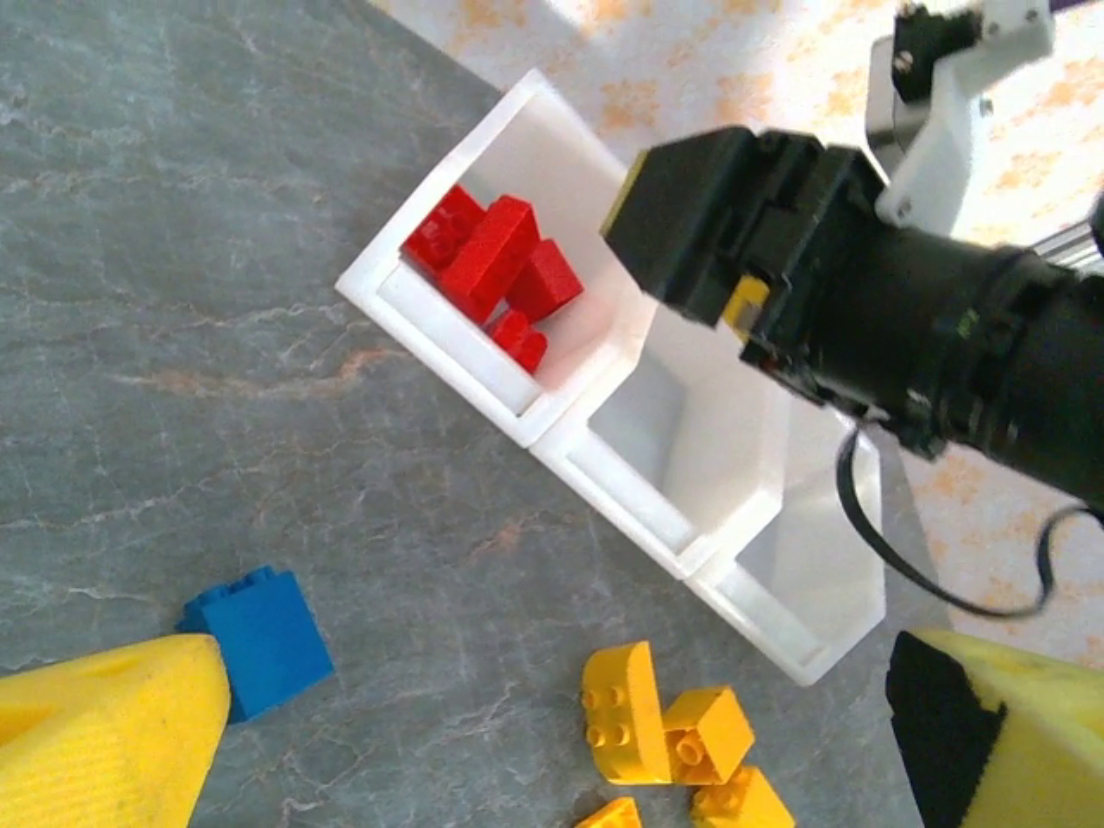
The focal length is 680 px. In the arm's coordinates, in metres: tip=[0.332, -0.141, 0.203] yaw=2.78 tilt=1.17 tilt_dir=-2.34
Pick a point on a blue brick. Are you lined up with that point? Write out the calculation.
Blue brick: pixel (259, 616)
Going straight down, the gripper lands at: (155, 759)
Gap right in the picture ≈ 0.012 m
Gap up in the picture ≈ 0.041 m
Picture right, in the arm's axes = (cos(yaw), sin(yaw)) = (cos(2.78), sin(2.78)) = (-0.935, 0.354)
Picture up, in the arm's axes = (-sin(yaw), cos(yaw)) = (-0.354, -0.935)
Move = gap right × picture right + gap up × picture up = 0.012 × (-0.935, 0.354) + 0.041 × (-0.354, -0.935) = (-0.026, -0.034) m
Goal = tip + move = (0.332, -0.141) + (-0.026, -0.034) = (0.306, -0.175) m
Distance to move = √((-0.026)² + (-0.034)²) = 0.043 m
Lined up (within 0.02 m)? 0.043 ≥ 0.02, so no
